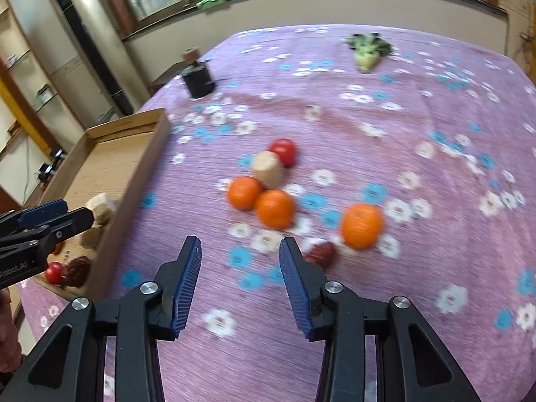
Prompt: Report the depth value at the oranges.
Response: Roughly 7.5 in.

Prompt: What would you say the width of one of the oranges is?
Response: I'd put it at 1.4 in.

Prompt: How far from the camera would you say the loose date is?
Response: 6.3 in, roughly.

